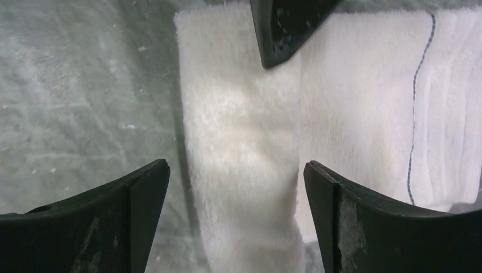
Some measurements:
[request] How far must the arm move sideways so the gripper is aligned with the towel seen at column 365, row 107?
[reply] 87 millimetres right
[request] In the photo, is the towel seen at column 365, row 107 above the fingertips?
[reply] yes
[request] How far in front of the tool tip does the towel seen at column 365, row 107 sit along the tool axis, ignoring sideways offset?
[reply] 40 millimetres
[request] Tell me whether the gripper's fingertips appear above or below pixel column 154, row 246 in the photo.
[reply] above
